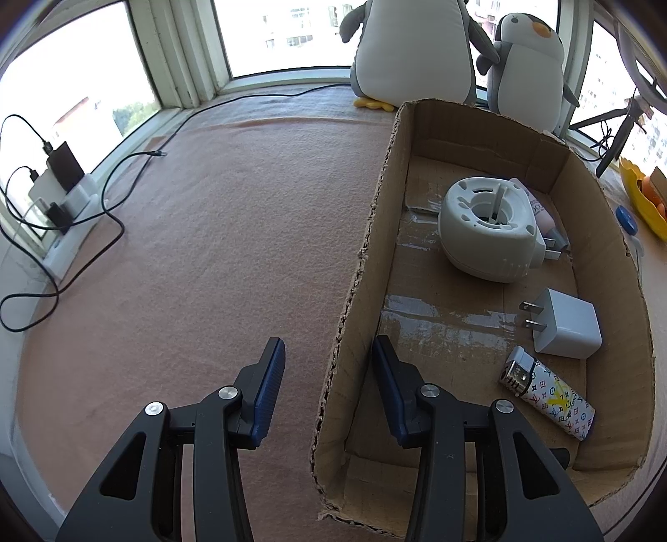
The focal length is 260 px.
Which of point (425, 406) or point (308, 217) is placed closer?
point (425, 406)

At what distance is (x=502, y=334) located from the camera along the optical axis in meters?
0.12

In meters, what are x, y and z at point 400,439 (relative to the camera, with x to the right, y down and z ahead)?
(0.022, 0.049, 0.065)

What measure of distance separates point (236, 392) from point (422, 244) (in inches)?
5.44

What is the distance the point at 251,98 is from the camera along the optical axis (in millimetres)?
365

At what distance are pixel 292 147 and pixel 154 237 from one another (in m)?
0.17

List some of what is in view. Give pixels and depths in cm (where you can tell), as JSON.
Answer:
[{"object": "open cardboard box", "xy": [605, 234]}, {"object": "patterned lighter", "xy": [550, 396]}, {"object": "white charger cube", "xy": [567, 325]}, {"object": "pink tube", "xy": [538, 204], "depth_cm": 14.1}]

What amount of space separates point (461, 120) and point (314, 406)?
0.24 metres

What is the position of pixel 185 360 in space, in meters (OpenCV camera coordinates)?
(-0.088, 0.051, 0.135)

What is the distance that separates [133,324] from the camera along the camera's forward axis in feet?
0.49

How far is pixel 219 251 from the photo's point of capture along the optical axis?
0.578ft

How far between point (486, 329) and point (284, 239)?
0.14 meters

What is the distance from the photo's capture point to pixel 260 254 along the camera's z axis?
0.17 m

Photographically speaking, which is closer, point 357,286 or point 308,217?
point 357,286

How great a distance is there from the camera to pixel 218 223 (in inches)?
7.55

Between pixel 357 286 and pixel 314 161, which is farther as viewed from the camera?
pixel 314 161

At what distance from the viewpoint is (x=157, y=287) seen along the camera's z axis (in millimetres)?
165

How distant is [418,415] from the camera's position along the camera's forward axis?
70 mm
